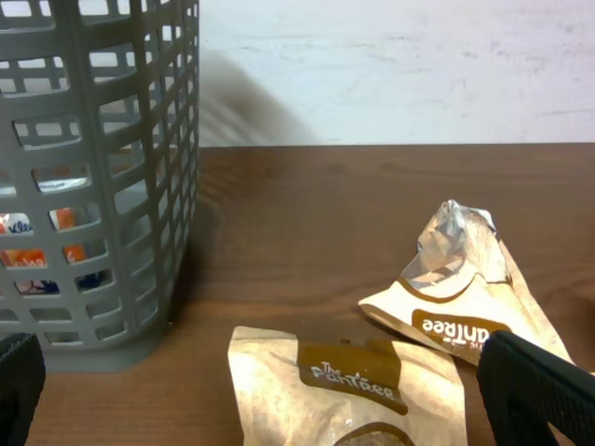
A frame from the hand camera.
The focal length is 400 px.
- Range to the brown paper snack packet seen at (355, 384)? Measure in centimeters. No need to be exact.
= 24
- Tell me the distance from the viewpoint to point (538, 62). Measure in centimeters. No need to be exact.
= 56
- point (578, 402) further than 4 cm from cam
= yep
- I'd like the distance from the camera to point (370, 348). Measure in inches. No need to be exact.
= 11
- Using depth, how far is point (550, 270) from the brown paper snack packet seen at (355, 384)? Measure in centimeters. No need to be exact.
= 25
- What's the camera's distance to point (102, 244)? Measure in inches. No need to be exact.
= 8
